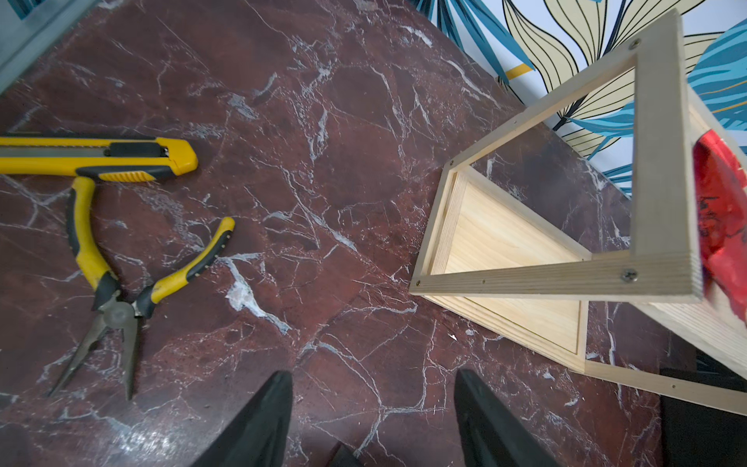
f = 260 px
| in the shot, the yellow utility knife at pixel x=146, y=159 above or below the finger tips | above |
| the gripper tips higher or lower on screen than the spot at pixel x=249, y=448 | higher |
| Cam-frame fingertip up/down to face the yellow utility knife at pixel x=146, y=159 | up |
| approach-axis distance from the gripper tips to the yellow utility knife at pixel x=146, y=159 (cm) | 16 |
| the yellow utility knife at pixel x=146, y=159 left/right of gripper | left |
